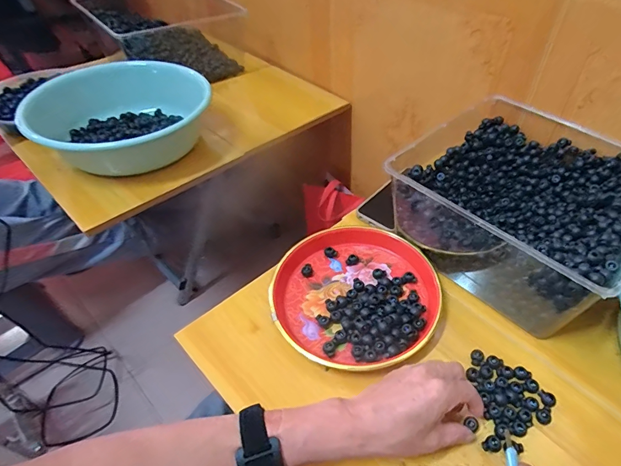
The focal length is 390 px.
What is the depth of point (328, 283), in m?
0.514
